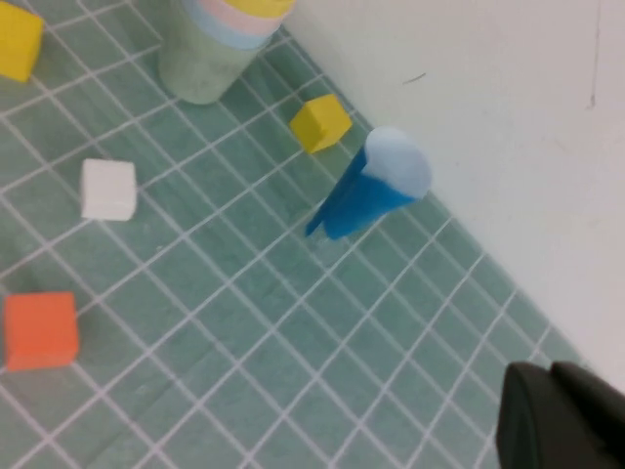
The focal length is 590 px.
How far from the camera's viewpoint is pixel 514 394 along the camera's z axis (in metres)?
0.11

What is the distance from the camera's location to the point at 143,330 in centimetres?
40.6

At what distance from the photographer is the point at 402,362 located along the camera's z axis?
1.644 feet

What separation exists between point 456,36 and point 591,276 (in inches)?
10.17

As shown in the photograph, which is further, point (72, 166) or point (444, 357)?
point (444, 357)

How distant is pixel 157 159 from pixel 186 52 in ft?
0.28

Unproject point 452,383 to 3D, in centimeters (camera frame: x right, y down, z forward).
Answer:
(12.8, 12.4, 51.8)

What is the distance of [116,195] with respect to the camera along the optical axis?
0.41 metres

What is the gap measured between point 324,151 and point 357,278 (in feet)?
0.44

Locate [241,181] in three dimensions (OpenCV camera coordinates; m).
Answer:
(-0.055, -0.052, 0.505)

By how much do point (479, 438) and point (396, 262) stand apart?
16.7 centimetres

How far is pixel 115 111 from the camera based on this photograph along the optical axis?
474mm

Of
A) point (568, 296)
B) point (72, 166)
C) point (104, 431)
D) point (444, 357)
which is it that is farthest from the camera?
point (568, 296)

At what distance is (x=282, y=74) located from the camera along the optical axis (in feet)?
1.92

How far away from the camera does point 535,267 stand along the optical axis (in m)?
0.60

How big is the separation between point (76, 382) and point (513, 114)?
41.2 cm

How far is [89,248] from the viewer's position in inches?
16.30

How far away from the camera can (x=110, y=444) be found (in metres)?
0.36

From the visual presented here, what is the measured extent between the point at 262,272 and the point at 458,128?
241mm

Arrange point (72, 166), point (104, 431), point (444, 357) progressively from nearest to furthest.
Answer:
point (104, 431) < point (72, 166) < point (444, 357)

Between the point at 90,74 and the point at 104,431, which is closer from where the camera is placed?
the point at 104,431

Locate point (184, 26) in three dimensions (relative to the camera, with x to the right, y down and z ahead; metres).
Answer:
(-0.091, -0.161, 0.444)

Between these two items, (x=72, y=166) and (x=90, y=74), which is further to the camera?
(x=90, y=74)
